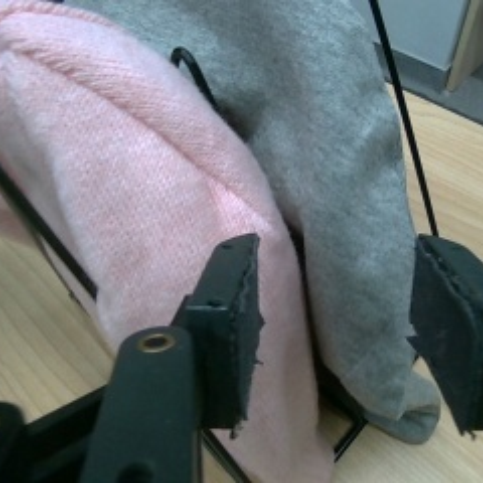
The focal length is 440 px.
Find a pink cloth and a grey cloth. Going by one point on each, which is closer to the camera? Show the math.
Pink cloth: at (43, 89), depth ~ 10.4 cm
Grey cloth: at (282, 53), depth ~ 13.1 cm
Compare the depths: 10.4 < 13.1
Answer: pink cloth
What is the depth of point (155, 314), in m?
0.119
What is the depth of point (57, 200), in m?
0.116
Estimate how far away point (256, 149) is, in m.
0.151
